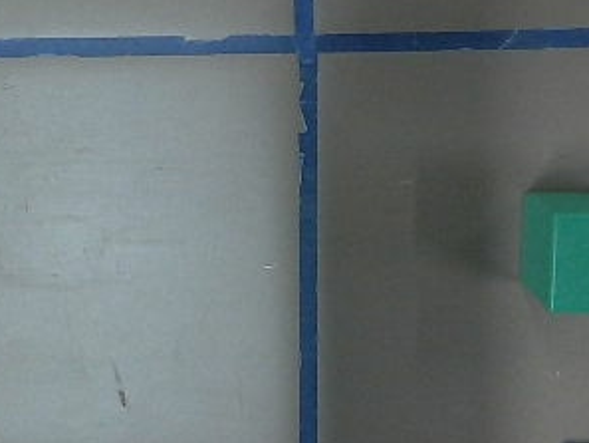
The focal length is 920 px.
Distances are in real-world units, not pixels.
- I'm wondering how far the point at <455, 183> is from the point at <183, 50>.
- Around 15.8 centimeters, point to point.
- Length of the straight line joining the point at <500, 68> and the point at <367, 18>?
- I'd say 7.2 centimeters.
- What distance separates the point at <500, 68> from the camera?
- Around 47.8 centimeters.
